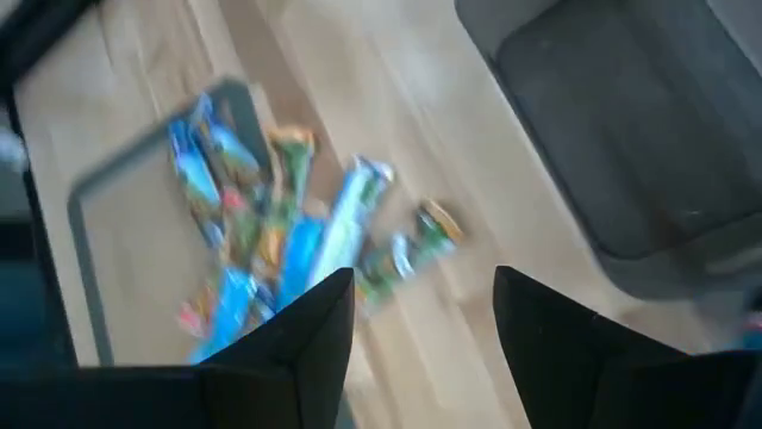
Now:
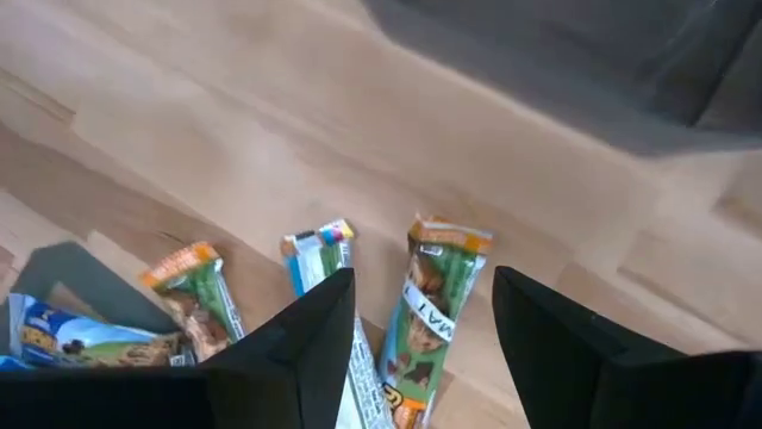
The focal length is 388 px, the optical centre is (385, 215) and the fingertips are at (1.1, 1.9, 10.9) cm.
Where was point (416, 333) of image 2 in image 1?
[387, 262]
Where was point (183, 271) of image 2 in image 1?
[292, 141]
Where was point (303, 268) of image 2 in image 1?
[351, 180]
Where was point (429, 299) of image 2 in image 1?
[406, 246]
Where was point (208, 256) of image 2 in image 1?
[309, 141]
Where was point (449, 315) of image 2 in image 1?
[412, 264]
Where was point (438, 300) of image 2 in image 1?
[411, 250]
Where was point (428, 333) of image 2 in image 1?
[393, 266]
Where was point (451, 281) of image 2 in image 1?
[425, 244]
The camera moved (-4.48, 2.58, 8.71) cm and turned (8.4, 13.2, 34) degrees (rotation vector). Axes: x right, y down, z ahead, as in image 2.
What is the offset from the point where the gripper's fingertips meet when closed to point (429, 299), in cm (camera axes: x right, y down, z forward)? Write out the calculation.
Same point in image 1: (406, 246)
Lens distortion: small
Without the rotation = (406, 246) rotated by (-8.4, -13.2, -34) degrees = (352, 310)
Disparity in x = 352 - 429 = -77 px
Pixels from centre = 352 - 385 = -33 px
Depth = (focal length * move right - pixels from centre * move ahead) / disparity = (388 * (-4.48) - (-33) * 8.71) / (-77) = (-1738.24 - (-287.43)) / (-77) = -1450.81 / (-77) = 18.8 cm
Right of the camera = (x - centre x) * depth / focal length = (429 - 385) * 18.8 / 388 = 2.1 cm
Down from the camera = (y - centre y) * depth / focal length = (299 - 215) * 18.8 / 388 = 4.1 cm
From the fingertips = (right, down, depth) - fingertips = (2.1, 4.1, 18.8) - (1.1, 1.9, 10.9) = (1.0, 2.2, 7.9) cm
Between the fingers? no
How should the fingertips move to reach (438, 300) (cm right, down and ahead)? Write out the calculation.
Same point in image 1: (411, 250)
Lens distortion: small
Without the rotation = (411, 250) rotated by (-8.4, -13.2, -34) degrees = (358, 311)
Disparity in x = 358 - 438 = -80 px
Pixels from centre = 358 - 385 = -27 px
Depth = (focal length * move right - pixels from centre * move ahead) / disparity = (388 * (-4.48) - (-27) * 8.71) / (-80) = (-1738.24 - (-235.17)) / (-80) = -1503.07 / (-80) = 18.8 cm
Right of the camera = (x - centre x) * depth / focal length = (438 - 385) * 18.8 / 388 = 2.6 cm
Down from the camera = (y - centre y) * depth / focal length = (300 - 215) * 18.8 / 388 = 4.1 cm
From the fingertips = (right, down, depth) - fingertips = (2.6, 4.1, 18.8) - (1.1, 1.9, 10.9) = (1.5, 2.2, 7.9) cm
Between the fingers? no
